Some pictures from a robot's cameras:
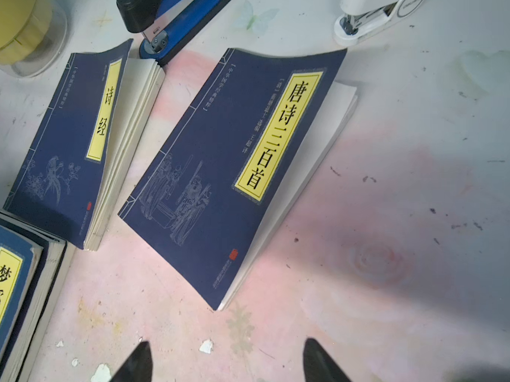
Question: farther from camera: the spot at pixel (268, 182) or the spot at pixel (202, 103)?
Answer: spot at pixel (202, 103)

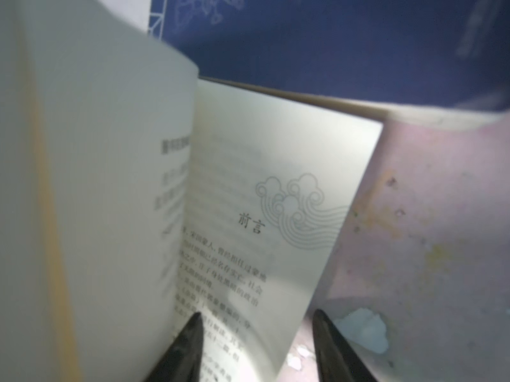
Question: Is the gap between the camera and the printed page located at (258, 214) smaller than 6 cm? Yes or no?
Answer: No.

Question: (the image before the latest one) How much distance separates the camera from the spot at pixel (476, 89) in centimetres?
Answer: 21.6

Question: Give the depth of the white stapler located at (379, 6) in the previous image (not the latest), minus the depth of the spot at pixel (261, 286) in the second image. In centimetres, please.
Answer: 12.0

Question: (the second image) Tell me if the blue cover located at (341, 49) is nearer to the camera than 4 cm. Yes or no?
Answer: No.

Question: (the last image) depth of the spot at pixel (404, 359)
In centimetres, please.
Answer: 8.3

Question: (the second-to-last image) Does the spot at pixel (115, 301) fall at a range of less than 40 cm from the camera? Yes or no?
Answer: Yes.

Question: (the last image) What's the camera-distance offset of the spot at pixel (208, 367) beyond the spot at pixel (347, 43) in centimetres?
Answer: 4.6

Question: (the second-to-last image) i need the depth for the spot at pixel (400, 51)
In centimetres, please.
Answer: 23.2

